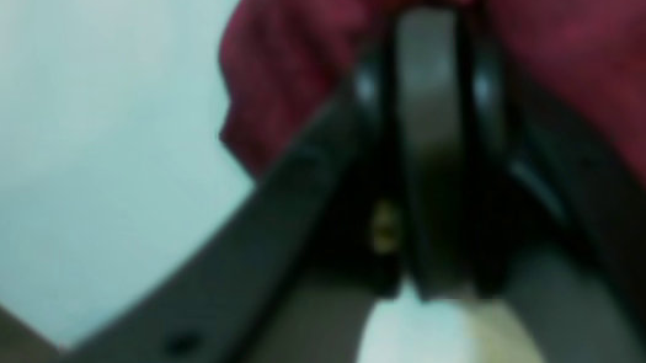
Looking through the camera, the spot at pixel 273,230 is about 7.9 cm away.
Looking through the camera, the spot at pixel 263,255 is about 7.6 cm away.
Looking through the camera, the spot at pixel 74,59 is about 16.4 cm away.
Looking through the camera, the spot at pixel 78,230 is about 16.8 cm away.
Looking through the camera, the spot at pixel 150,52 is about 15.7 cm away.
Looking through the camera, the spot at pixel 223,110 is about 15.1 cm away.
